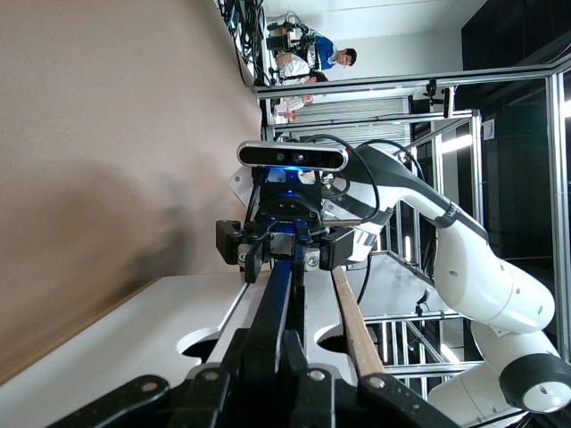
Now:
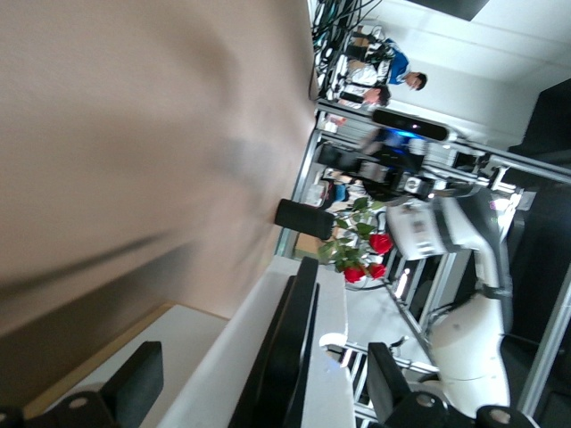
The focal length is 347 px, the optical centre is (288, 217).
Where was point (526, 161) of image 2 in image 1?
[471, 74]
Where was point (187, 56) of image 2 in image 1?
out of view
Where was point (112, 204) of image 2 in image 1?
[26, 138]
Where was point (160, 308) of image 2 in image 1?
[145, 285]
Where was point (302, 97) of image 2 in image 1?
[237, 82]
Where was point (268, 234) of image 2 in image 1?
hidden
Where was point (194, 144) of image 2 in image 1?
[116, 94]
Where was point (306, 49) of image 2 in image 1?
[220, 28]
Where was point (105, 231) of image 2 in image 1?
[29, 170]
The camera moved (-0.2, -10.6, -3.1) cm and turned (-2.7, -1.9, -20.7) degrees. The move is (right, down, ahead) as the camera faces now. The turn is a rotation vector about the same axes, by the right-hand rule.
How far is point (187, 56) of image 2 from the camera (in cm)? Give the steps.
Same point in image 1: out of view, so can't triangulate
Depth ≈ 29.0 cm
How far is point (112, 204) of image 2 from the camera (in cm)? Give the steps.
Same point in image 1: (26, 138)
Lens distortion: small
Without the rotation = (26, 138) rotated by (2.7, 1.9, 20.7) degrees = (86, 37)
Disparity in y = 37 − 204 = -167 px
Pixels from centre = 37 − 217 = -180 px
Depth = (focal length × move down − pixels from centre × move ahead) / disparity = (347 × (-10.6) − (-180) × (-3.1)) / (-167) = (-3678.2 − 558) / (-167) = -4236.2 / (-167) = 25.4 cm
